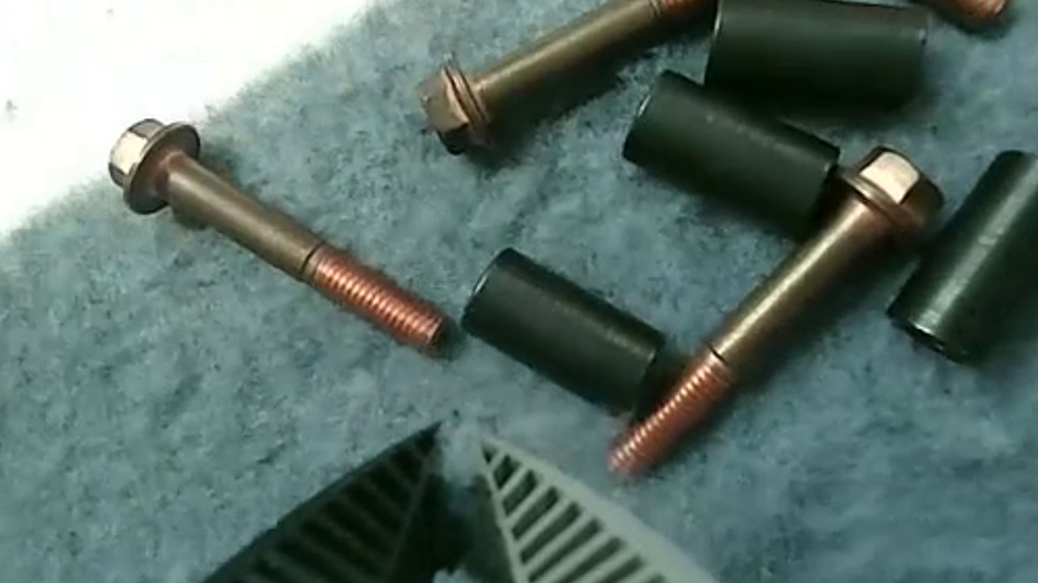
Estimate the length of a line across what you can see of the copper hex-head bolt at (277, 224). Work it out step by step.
True size ~ 6.2 cm
Opposite edges: (116, 146), (397, 283)
Size in the image = sqrt((397 - 116)**2 + (283 - 146)**2) = 313 px
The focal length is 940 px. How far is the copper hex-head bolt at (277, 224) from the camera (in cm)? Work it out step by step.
Depth = focal length * true size / size in the image = 940 * 6.2 / 313 = 18.6 cm
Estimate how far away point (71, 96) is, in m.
0.206
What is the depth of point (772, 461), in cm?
17.2
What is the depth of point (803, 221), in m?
0.160
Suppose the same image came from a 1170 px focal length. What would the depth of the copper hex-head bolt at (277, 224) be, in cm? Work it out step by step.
Depth = focal length * true size / size in the image = 1170 * 6.2 / 313 = 23.2 cm
